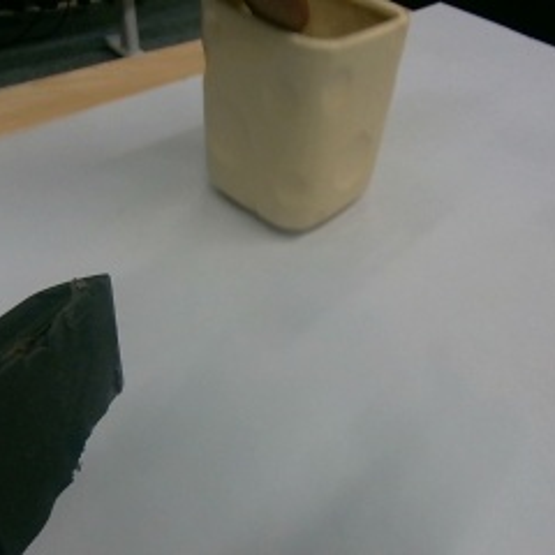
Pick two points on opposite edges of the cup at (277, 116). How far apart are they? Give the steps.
True size ≈ 9.8 cm
Endpoints: (204, 116), (387, 116)
Size in the image = 387 - 204 = 183 px
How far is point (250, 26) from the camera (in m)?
0.217
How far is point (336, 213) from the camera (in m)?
0.307
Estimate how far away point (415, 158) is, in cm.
36.6
